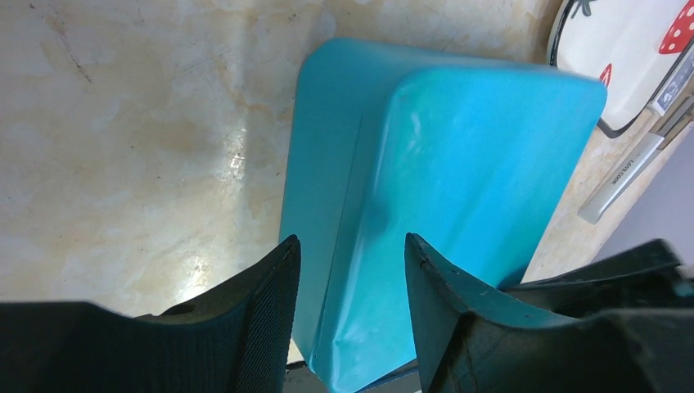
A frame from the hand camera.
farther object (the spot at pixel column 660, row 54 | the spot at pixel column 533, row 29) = spot at pixel column 660, row 54
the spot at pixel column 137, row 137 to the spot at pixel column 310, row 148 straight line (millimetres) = 70
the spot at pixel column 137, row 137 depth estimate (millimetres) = 139
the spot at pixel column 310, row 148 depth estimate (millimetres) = 163
